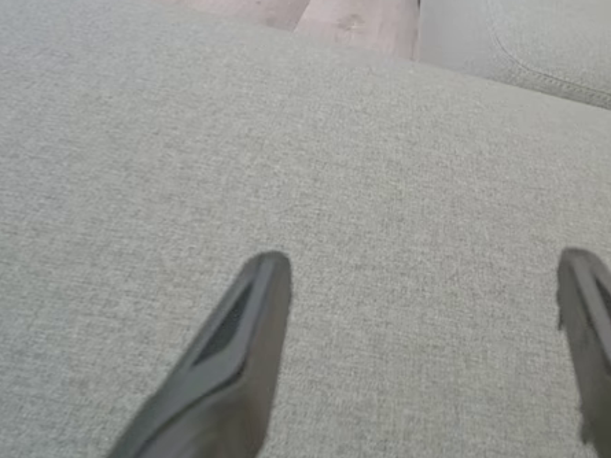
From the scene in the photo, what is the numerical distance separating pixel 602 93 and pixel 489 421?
503 millimetres

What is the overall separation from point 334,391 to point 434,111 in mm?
216

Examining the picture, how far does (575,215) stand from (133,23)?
28.5cm

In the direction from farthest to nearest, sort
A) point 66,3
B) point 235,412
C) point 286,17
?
point 286,17, point 66,3, point 235,412

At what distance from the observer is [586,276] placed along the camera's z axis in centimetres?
9.5

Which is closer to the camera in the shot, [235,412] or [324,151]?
[235,412]

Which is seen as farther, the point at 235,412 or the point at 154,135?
the point at 154,135

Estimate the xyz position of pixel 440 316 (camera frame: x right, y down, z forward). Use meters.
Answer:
(0.049, 0.032, 0.243)

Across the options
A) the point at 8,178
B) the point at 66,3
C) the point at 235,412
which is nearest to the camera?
the point at 235,412

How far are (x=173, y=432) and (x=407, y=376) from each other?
0.16m

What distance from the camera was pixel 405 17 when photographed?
1.71 meters

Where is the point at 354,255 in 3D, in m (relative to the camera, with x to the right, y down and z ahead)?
(0.020, 0.010, 0.262)

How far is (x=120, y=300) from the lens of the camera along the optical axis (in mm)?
231

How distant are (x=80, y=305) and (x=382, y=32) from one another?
1.47m

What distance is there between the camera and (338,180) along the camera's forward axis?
0.991 ft

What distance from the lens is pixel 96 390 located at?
0.676ft

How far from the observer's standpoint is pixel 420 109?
1.252 ft

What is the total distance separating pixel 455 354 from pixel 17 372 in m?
0.14

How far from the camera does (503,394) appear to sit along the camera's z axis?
0.22m

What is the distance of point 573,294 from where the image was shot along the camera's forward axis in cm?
9.7

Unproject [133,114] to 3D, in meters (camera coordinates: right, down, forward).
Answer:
(-0.077, -0.053, 0.323)

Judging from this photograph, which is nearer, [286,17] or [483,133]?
[483,133]

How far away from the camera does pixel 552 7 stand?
73.0 cm
